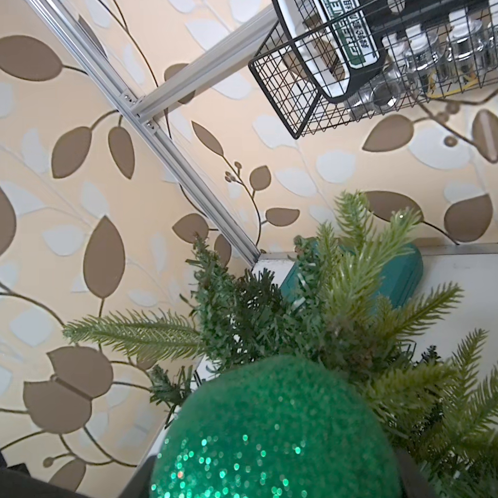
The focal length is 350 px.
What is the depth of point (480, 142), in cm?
46.1
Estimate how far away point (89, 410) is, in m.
0.692
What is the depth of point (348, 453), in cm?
7.4
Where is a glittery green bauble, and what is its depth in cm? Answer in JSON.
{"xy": [277, 492], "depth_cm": 6.7}
